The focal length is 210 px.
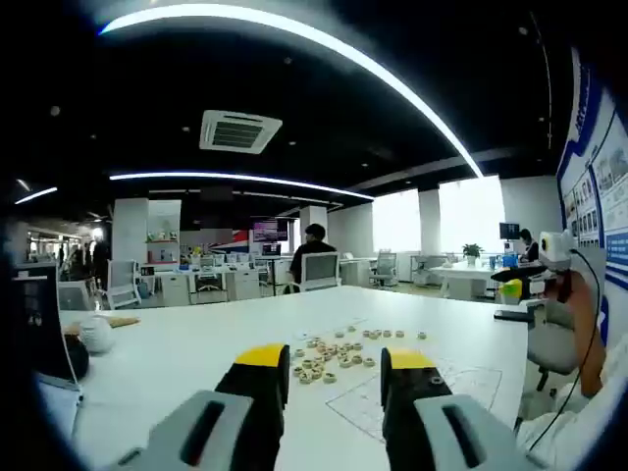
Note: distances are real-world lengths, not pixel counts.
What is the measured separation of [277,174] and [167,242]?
2673 mm

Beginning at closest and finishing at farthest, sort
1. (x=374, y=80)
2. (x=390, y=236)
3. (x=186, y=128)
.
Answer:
(x=374, y=80) → (x=186, y=128) → (x=390, y=236)

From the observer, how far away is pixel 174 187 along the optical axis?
3814 millimetres

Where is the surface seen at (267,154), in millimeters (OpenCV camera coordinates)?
(-1035, -1686, 3139)

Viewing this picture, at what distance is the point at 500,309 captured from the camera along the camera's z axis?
61.6 centimetres

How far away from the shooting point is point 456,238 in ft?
13.728

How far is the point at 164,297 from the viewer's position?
2289mm

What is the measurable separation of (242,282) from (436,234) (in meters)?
4.409

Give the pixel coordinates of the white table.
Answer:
(185, 343)

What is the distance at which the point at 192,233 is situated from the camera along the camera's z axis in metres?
4.686

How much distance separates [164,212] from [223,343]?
3953 millimetres

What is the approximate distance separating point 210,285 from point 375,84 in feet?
17.062

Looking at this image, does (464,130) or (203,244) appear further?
(203,244)

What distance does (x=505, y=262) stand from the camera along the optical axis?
166.0 centimetres

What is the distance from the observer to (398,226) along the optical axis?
5.507 meters

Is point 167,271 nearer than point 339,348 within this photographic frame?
No

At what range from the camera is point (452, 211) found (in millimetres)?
4285

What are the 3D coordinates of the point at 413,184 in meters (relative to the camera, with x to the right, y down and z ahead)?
(2.295, -1.843, 5.027)
